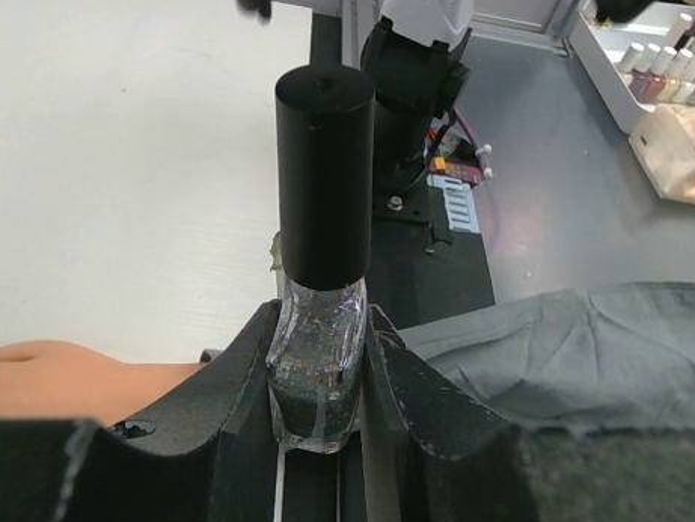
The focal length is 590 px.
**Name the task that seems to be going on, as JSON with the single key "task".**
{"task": "picking up or moving a nail polish bottle with the gripper"}

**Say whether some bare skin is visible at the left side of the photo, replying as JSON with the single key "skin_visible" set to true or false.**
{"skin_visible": true}

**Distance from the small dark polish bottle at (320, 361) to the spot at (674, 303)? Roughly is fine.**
Around 42 cm.

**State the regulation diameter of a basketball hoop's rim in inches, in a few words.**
18 inches across

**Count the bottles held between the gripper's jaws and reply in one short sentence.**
There is one bottle held between the jaws.

